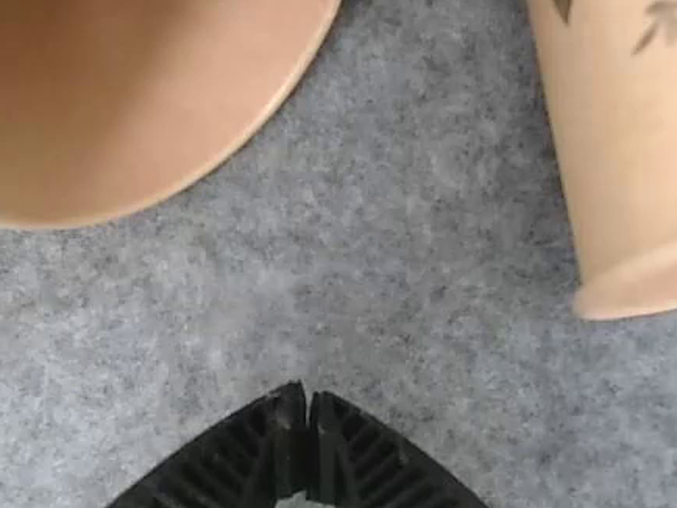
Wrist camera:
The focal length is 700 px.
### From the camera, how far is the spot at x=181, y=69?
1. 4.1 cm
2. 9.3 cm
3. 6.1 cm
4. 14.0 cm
4

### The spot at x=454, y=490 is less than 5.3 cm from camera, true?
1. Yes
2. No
2

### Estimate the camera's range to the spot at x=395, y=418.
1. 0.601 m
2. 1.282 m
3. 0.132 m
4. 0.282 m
3

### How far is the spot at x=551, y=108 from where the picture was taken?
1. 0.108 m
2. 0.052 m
1

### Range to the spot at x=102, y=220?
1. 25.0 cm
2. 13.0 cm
2

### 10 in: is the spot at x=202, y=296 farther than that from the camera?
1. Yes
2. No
2

